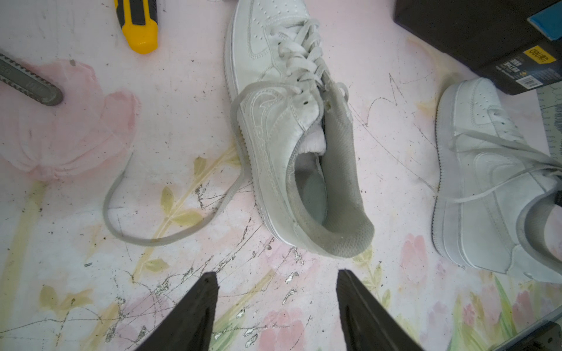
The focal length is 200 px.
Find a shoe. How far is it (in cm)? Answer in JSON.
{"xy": [500, 184], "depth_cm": 24.6}
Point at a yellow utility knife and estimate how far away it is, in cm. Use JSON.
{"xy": [137, 16], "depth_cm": 19.3}
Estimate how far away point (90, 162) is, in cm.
18.5
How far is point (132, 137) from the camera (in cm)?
19.8
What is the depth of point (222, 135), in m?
0.23
